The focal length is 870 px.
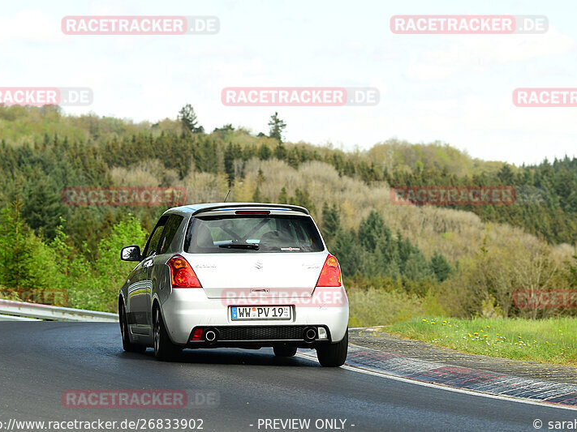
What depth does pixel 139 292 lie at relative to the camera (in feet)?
36.9

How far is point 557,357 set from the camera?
10.5m

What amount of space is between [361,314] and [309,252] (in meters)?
64.9

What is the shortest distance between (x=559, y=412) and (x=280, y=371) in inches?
133

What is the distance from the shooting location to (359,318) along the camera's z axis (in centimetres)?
7317

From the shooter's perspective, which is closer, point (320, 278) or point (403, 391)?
point (403, 391)

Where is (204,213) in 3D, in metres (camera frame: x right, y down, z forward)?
(-0.98, -0.03, 10.21)

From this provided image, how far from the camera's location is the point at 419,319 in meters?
15.7

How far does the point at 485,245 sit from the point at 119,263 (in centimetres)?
3285

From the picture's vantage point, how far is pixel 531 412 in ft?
23.4

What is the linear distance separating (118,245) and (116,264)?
823cm

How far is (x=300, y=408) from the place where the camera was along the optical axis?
7.13m

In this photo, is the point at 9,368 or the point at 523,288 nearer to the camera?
the point at 9,368

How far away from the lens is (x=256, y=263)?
9.79 metres

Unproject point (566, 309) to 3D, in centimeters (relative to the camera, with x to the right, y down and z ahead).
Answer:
(2014, 677, 6254)

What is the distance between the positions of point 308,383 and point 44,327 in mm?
10380

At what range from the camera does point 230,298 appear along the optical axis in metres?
9.68

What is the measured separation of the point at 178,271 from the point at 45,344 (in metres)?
3.90

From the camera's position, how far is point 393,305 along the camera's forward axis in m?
75.6

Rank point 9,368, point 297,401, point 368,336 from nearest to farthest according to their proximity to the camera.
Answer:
point 297,401 → point 9,368 → point 368,336

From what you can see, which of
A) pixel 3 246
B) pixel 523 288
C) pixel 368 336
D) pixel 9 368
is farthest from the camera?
pixel 3 246

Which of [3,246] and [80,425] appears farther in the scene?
[3,246]

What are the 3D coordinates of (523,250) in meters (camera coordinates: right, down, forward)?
(18.17, 2.70, 66.60)
